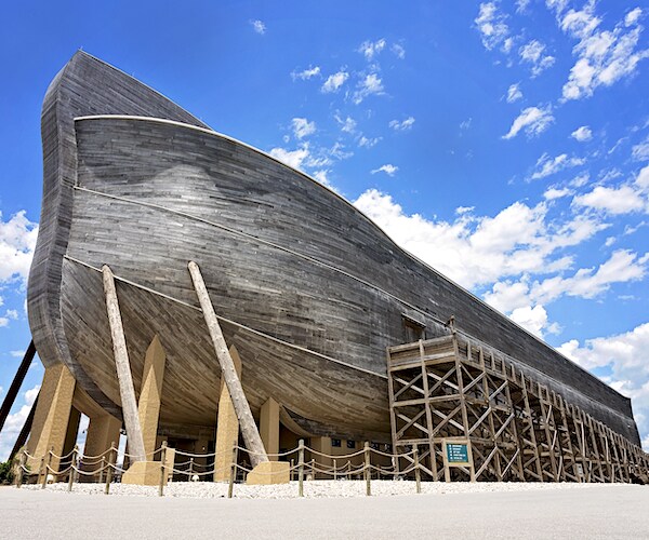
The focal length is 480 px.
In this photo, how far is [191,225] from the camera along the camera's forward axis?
50.8 ft

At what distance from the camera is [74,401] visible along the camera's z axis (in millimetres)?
17047

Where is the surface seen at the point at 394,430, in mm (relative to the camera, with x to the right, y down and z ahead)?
(2656, 6115, 18109)

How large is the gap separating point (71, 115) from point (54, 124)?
2.14 ft

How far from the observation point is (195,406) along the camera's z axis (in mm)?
17547

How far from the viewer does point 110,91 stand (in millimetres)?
18047

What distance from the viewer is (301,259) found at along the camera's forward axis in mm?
17188

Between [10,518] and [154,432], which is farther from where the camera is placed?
[154,432]

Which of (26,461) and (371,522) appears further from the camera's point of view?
(26,461)

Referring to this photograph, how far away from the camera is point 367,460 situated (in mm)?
9609

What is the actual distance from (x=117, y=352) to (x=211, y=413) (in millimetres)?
5750

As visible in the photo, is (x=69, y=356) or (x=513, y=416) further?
(x=513, y=416)

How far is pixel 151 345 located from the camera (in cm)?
1508

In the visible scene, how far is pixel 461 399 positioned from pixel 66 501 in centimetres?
1258

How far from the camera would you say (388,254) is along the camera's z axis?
21.2 metres

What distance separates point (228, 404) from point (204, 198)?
6793 mm

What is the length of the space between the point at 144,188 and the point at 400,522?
1423 centimetres

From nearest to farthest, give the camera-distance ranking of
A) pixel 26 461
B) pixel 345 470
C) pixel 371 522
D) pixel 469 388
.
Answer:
pixel 371 522
pixel 26 461
pixel 469 388
pixel 345 470

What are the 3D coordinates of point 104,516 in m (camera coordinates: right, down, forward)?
(-2.11, 2.37, 4.57)

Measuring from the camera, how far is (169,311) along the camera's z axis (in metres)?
14.7

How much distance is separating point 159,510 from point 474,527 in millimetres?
3531

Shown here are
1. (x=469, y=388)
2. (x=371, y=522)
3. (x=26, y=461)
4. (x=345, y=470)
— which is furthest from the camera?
(x=345, y=470)

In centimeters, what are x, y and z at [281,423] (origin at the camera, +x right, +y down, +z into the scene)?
(-169, 610, 1883)
